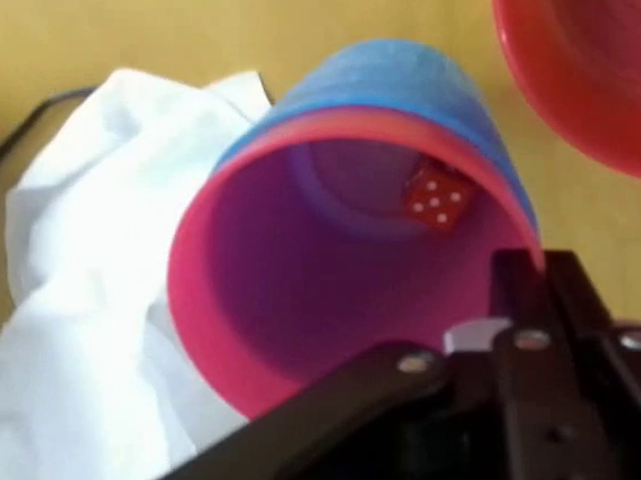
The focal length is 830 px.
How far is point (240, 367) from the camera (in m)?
0.18
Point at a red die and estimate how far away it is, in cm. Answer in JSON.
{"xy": [442, 191], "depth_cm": 24.0}
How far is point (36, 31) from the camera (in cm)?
29.4
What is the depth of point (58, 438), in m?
0.28
